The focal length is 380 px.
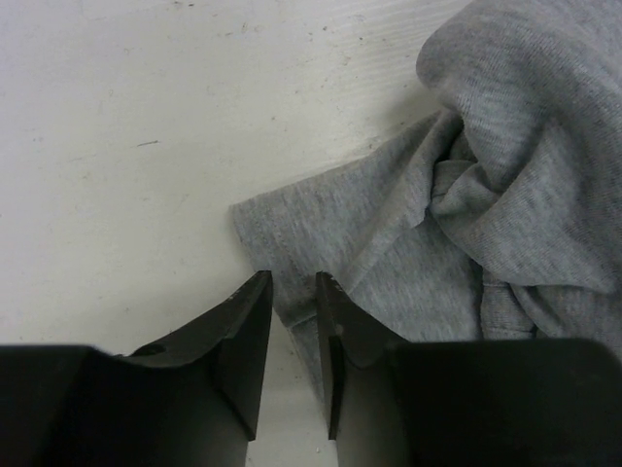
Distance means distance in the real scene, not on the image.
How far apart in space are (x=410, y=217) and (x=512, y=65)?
5.7cm

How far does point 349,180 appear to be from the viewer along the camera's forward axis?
0.15 metres

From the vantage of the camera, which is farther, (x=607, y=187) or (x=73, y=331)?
(x=73, y=331)

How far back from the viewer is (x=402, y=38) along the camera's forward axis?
0.533 feet

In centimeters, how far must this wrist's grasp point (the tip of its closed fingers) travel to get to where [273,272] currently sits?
1.1

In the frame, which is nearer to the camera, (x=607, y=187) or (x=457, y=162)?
(x=607, y=187)

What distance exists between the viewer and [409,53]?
162 millimetres

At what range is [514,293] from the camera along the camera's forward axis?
0.455 feet

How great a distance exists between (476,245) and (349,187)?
0.174ft

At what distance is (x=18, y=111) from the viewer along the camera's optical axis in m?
0.17

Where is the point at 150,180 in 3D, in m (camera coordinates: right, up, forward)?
(-0.069, 0.026, 0.170)

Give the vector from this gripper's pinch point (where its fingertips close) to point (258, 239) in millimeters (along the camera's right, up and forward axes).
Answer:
(-14, 16, 8)

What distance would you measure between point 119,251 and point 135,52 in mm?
91

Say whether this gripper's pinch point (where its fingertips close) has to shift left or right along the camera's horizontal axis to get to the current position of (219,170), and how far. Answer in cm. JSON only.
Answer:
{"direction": "left", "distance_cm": 3.3}

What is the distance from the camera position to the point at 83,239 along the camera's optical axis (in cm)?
17.2

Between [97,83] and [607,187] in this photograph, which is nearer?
[607,187]

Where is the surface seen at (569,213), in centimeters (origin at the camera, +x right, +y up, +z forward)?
(7.7, 0.7, 10.9)

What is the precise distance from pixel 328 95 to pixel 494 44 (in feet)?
0.25

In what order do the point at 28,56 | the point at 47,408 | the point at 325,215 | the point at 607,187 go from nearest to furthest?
1. the point at 47,408
2. the point at 607,187
3. the point at 325,215
4. the point at 28,56

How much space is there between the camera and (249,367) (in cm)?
10.8

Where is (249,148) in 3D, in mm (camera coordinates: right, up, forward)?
(-24, 40, 167)

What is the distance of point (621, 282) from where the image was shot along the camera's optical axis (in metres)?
0.11

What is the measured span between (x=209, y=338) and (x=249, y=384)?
0.106 ft

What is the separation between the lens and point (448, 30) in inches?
4.42

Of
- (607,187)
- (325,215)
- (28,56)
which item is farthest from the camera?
(28,56)

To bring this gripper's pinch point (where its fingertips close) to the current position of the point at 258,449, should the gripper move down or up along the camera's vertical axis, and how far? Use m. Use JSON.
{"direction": "down", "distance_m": 0.076}

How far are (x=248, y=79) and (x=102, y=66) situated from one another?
0.07 metres
